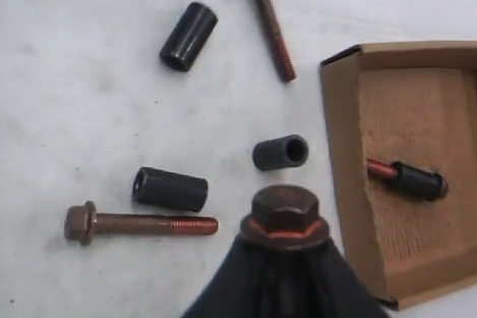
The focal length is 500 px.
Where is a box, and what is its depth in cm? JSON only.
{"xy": [445, 108], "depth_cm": 36.8}
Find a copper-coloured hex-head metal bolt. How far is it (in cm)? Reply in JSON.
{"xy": [84, 223], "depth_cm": 22.4}
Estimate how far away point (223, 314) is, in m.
0.081
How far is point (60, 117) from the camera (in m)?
0.235
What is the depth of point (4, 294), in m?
0.219
